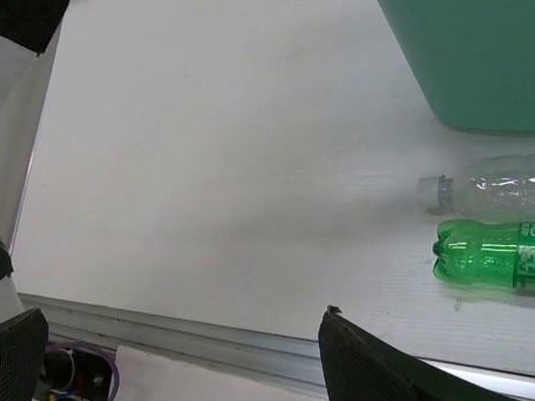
If this photo were cut into a left photo and a right photo, which one, right or left, would the green bottle at (525, 257) mostly fit into?
right
If I pad the canvas so the green bottle at (525, 257) ends up centred, which side needs no padding, left or right?
left
